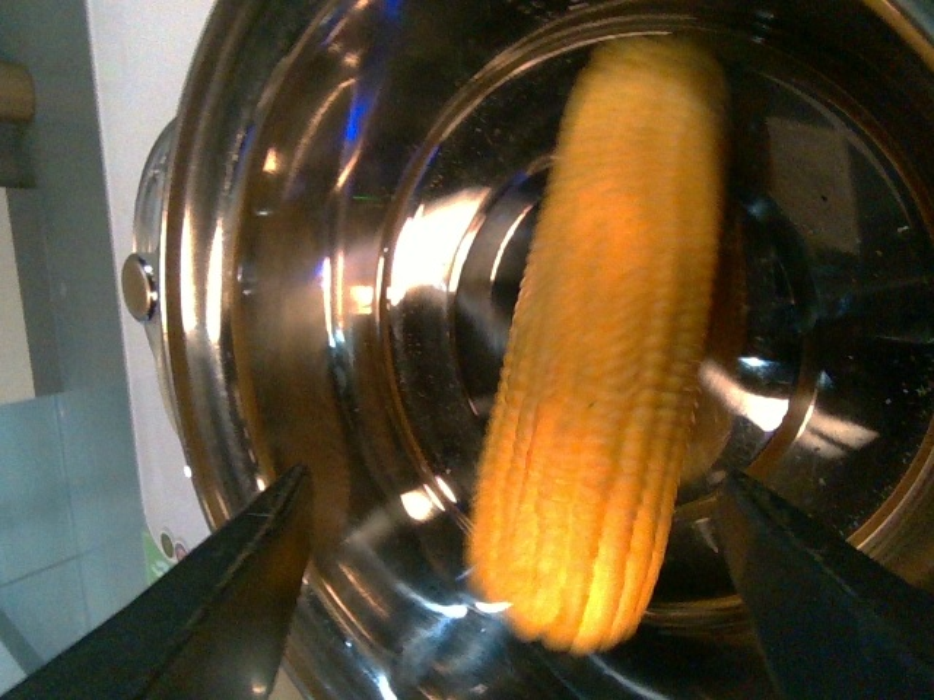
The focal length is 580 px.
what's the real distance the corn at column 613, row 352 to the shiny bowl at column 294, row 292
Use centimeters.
13.2 cm.

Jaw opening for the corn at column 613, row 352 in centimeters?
4.7 cm.

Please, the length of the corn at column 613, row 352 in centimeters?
15.8 cm.

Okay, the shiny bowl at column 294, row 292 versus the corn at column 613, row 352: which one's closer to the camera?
The corn.

